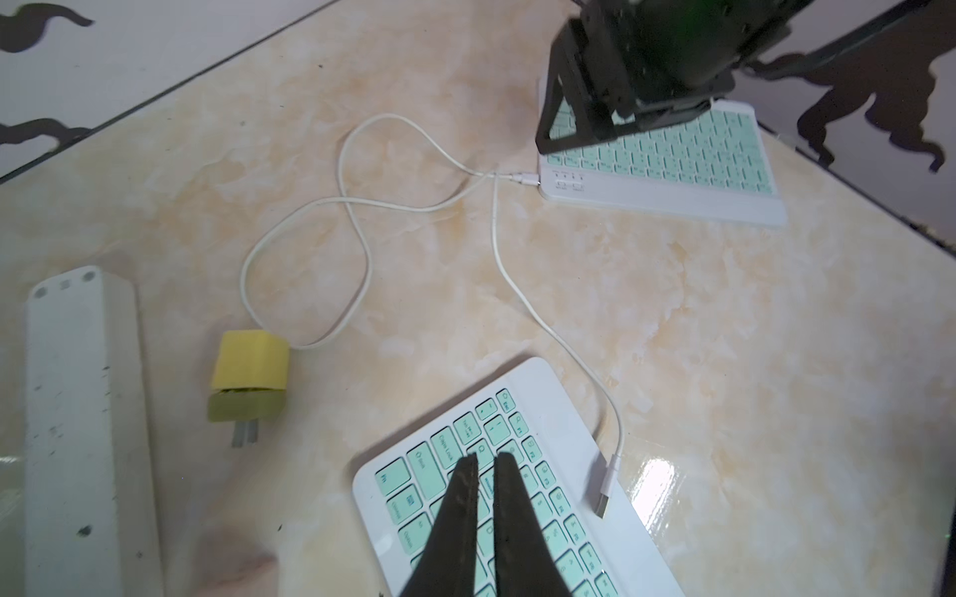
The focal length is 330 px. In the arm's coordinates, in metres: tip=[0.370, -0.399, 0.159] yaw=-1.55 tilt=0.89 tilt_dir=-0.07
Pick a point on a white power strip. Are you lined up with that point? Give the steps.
White power strip: pixel (91, 511)
Going straight down, the gripper lands at: (459, 457)
Offset right in the picture ≈ -0.191 m
Offset up in the picture ≈ -0.022 m
Picture right, in the arm's axes = (cos(yaw), sin(yaw)) = (cos(-1.55), sin(-1.55)) = (0.021, -1.000)
Picture up, in the arm's axes = (-sin(yaw), cos(yaw)) = (1.000, 0.021)
Move = offset right × picture right + offset up × picture up = -0.191 × (0.021, -1.000) + (-0.022) × (1.000, 0.021) = (-0.026, 0.191) m
Goal = tip + move = (0.370, -0.399) + (-0.026, 0.191) = (0.344, -0.208) m
Distance to move = √((-0.026)² + 0.191²) = 0.193 m
Lined up (within 0.02 m)? 0.193 ≥ 0.02, so no
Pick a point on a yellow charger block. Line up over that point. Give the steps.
Yellow charger block: pixel (250, 376)
Going straight down, the gripper lands at: (459, 457)
Offset right in the picture ≈ -0.121 m
Offset up in the picture ≈ 0.042 m
Picture right, in the arm's axes = (cos(yaw), sin(yaw)) = (cos(-1.55), sin(-1.55)) = (0.021, -1.000)
Picture up, in the arm's axes = (-sin(yaw), cos(yaw)) = (1.000, 0.021)
Move = offset right × picture right + offset up × picture up = -0.121 × (0.021, -1.000) + 0.042 × (1.000, 0.021) = (0.039, 0.122) m
Goal = tip + move = (0.370, -0.399) + (0.039, 0.122) = (0.409, -0.277) m
Distance to move = √(0.039² + 0.122²) = 0.128 m
Lined up to begin with (within 0.02 m)? 0.128 ≥ 0.02, so no
